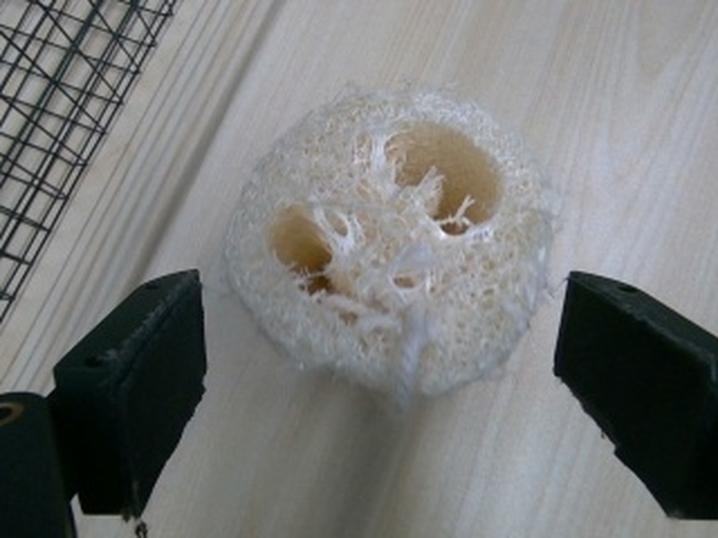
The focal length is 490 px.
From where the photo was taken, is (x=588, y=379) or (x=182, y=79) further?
(x=182, y=79)

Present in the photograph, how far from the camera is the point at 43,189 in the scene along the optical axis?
16.9cm

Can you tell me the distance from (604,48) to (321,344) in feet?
0.531

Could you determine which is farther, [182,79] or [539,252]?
[182,79]

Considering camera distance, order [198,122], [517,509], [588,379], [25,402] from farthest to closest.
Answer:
[198,122] > [517,509] > [588,379] > [25,402]

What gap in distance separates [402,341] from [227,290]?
0.082 meters

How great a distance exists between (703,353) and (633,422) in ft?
0.058

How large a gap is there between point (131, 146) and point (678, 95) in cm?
20.1

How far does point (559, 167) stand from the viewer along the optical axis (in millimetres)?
176

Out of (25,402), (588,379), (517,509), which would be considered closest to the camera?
(25,402)

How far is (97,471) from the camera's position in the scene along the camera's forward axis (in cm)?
6.6

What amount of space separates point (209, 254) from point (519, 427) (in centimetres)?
11.7

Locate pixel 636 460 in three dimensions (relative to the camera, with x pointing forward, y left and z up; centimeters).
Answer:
(8.0, -4.5, -3.1)

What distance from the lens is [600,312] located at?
89 mm

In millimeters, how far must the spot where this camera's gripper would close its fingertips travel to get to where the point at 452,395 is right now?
62

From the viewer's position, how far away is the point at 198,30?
0.598 ft

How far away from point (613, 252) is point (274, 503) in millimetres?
140

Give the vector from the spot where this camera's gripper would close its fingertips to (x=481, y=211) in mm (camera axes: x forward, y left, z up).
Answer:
(1, -24, 21)

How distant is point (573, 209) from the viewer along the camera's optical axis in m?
0.173

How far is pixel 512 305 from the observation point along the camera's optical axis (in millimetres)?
109

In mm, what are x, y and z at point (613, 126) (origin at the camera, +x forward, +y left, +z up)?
(179, -92, 52)

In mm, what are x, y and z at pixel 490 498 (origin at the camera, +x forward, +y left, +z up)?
(154, -41, -72)

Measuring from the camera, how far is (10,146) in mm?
172

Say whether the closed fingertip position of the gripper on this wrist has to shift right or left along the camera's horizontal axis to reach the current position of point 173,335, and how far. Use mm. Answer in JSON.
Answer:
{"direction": "left", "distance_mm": 37}

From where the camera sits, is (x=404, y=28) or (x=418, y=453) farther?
(x=404, y=28)

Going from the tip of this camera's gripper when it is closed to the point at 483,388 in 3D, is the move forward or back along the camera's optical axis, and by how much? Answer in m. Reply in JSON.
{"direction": "forward", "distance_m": 0.046}

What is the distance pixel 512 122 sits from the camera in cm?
17.8
